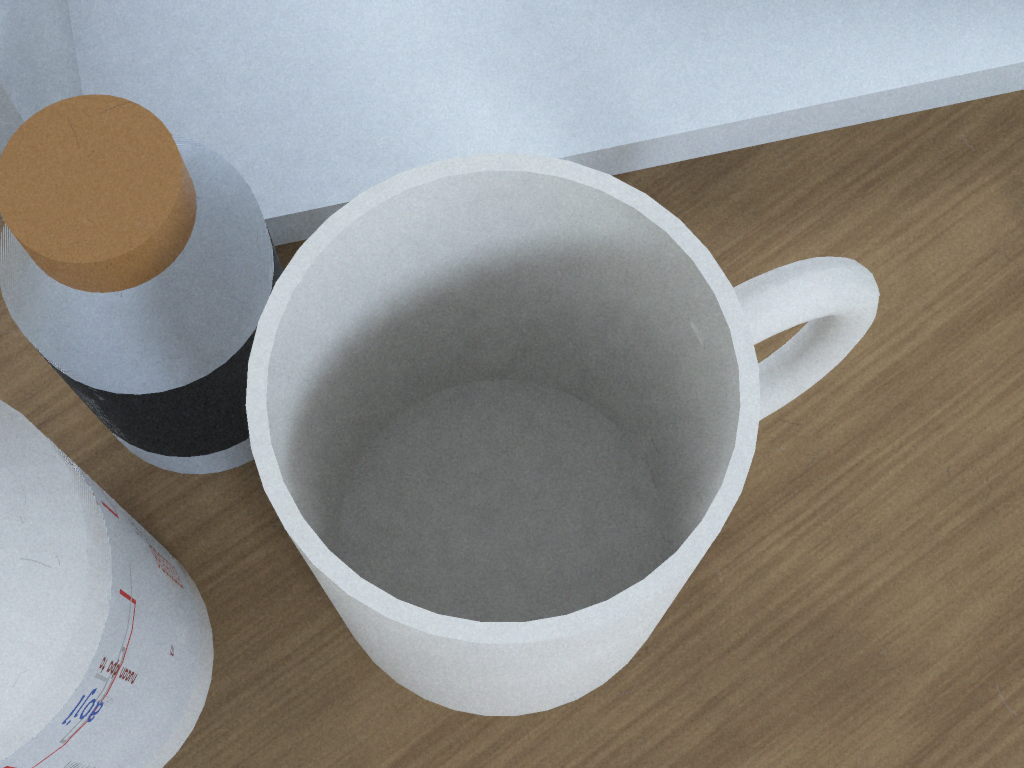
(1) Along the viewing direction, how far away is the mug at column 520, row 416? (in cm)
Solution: 33.0
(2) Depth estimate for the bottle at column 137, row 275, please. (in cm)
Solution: 24.7
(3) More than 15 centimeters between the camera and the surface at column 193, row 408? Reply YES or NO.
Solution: YES
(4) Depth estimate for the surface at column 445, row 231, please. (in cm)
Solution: 25.1
